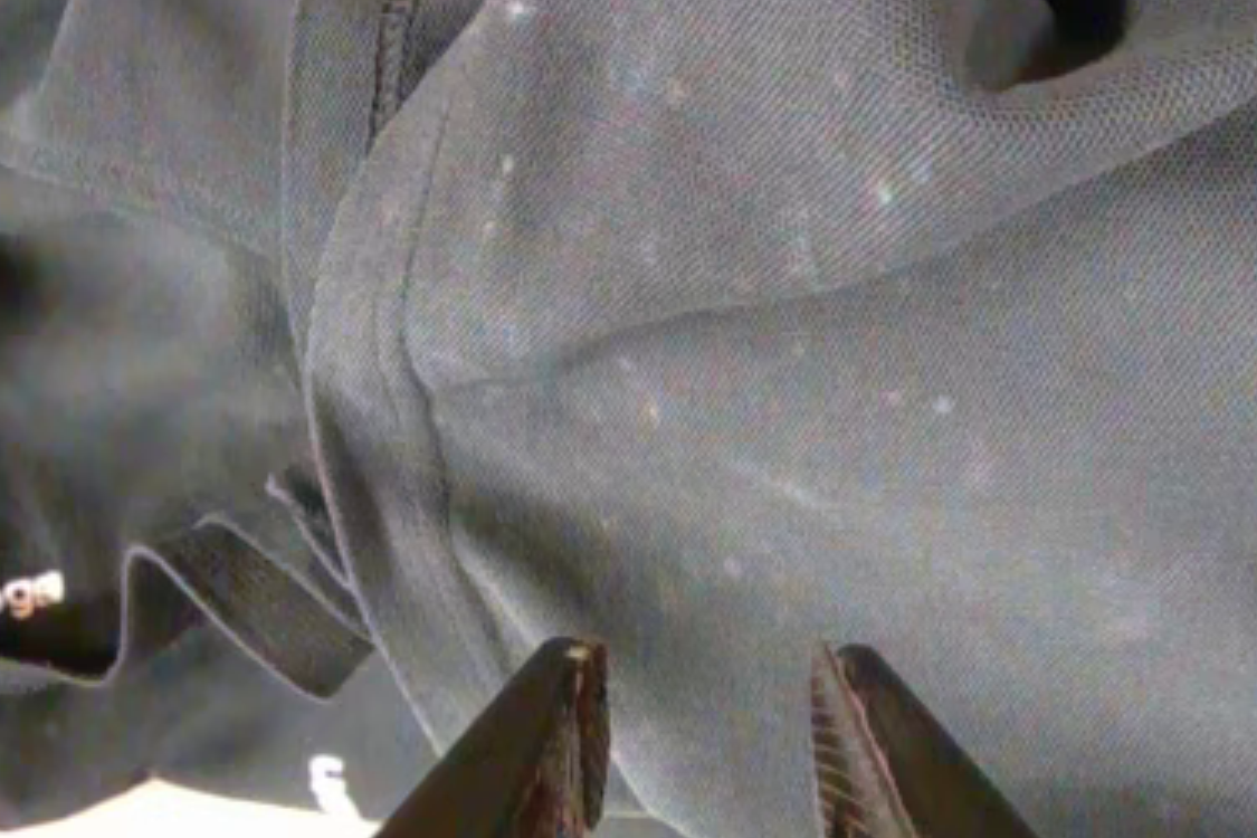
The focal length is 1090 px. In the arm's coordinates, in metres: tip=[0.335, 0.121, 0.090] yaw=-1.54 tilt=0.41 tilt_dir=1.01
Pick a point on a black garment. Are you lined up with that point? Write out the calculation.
Black garment: at (960, 279)
Spot straight below the gripper: (879, 427)
Gap right in the picture ≈ 0.011 m
Gap up in the picture ≈ 0.023 m
Picture right, in the arm's axes = (cos(yaw), sin(yaw)) = (cos(-1.54), sin(-1.54)) = (0.031, -1.000)
Picture up, in the arm's axes = (-sin(yaw), cos(yaw)) = (1.000, 0.031)
Move = gap right × picture right + gap up × picture up = 0.011 × (0.031, -1.000) + 0.023 × (1.000, 0.031) = (0.023, -0.010) m
New position = tip + move = (0.335, 0.121) + (0.023, -0.010) = (0.358, 0.111) m
Length of the move = √(0.023² + (-0.010)²) = 0.025 m
Lined up (within 0.02 m)? 0.025 ≥ 0.02, so no
